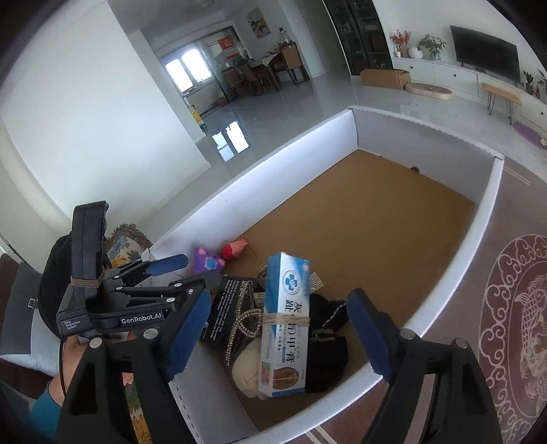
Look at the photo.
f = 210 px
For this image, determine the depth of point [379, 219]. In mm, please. 270 millimetres
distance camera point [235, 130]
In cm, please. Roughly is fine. 261 centimetres
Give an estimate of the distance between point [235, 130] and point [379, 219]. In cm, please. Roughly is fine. 282 centimetres
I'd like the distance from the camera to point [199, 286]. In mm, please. 165 millimetres
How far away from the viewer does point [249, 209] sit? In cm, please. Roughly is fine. 33 centimetres
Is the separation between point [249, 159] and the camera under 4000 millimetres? yes
